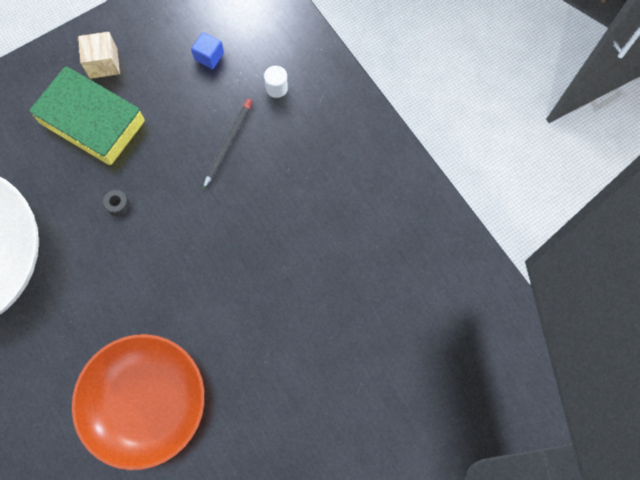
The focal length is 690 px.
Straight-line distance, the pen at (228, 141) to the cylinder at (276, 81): 9.4 cm.
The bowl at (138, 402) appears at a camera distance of 75.7 cm.
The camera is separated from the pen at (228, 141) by 84.3 cm.
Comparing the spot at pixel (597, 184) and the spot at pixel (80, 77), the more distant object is the spot at pixel (597, 184).
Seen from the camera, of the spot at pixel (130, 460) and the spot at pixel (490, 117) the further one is the spot at pixel (490, 117).
